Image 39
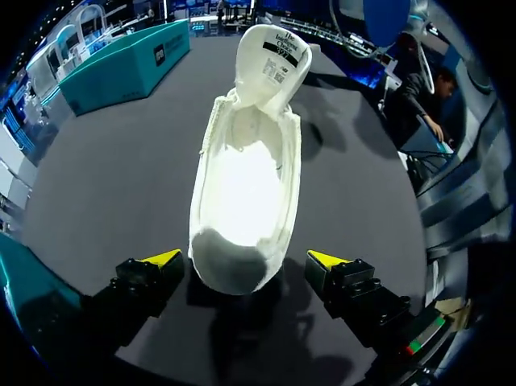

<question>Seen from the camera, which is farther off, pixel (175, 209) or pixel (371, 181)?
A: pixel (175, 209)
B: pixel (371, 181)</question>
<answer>B: pixel (371, 181)</answer>
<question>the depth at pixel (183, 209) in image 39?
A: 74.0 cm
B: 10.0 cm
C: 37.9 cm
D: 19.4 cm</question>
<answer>D: 19.4 cm</answer>
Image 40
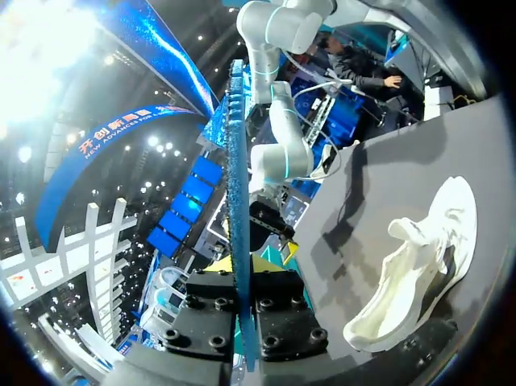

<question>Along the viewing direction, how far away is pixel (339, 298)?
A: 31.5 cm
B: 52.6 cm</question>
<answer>A: 31.5 cm</answer>
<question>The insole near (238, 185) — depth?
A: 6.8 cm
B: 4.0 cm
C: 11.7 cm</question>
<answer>A: 6.8 cm</answer>
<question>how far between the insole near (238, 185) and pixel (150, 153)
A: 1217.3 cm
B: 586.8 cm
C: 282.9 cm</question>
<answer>B: 586.8 cm</answer>
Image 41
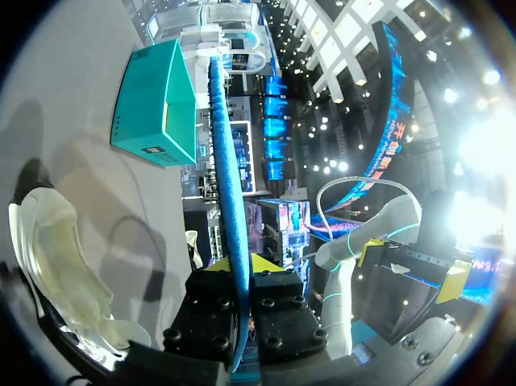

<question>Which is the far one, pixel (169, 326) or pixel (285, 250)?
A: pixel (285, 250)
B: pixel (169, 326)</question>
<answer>A: pixel (285, 250)</answer>
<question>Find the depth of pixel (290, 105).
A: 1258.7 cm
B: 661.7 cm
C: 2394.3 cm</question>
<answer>B: 661.7 cm</answer>
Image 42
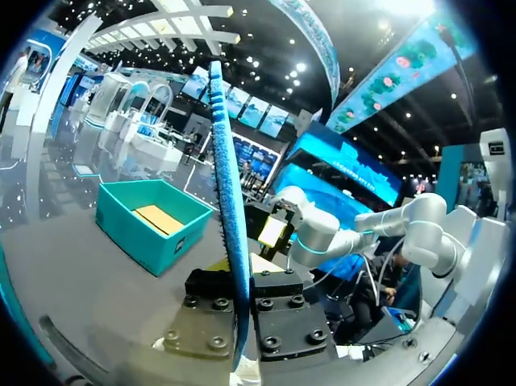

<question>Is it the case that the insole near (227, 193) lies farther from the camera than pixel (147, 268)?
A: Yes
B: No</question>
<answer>B: No</answer>
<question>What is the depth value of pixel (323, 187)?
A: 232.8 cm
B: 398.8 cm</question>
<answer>A: 232.8 cm</answer>
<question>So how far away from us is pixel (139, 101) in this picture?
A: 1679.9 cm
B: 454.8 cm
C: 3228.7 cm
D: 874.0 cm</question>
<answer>B: 454.8 cm</answer>
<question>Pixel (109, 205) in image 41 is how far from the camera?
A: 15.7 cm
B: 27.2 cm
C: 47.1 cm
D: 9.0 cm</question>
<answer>B: 27.2 cm</answer>
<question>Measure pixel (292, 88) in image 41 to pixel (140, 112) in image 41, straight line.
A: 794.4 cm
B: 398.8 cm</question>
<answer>A: 794.4 cm</answer>
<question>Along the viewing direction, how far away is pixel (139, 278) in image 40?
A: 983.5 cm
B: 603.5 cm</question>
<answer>B: 603.5 cm</answer>
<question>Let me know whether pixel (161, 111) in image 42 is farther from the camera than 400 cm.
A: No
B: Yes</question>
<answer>B: Yes</answer>
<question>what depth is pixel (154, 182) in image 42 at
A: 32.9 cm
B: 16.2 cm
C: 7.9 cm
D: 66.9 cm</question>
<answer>D: 66.9 cm</answer>
